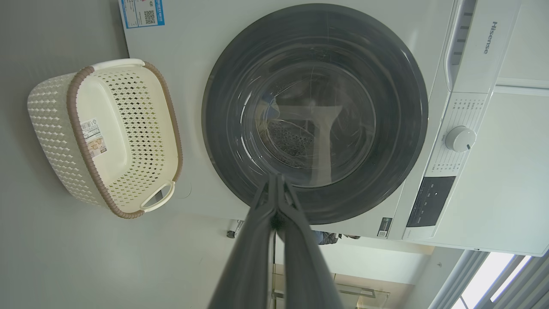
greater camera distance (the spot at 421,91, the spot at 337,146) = the spot at 337,146
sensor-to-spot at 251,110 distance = 50 cm
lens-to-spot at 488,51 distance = 34 cm
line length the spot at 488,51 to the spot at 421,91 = 12 cm
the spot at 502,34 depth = 32 cm
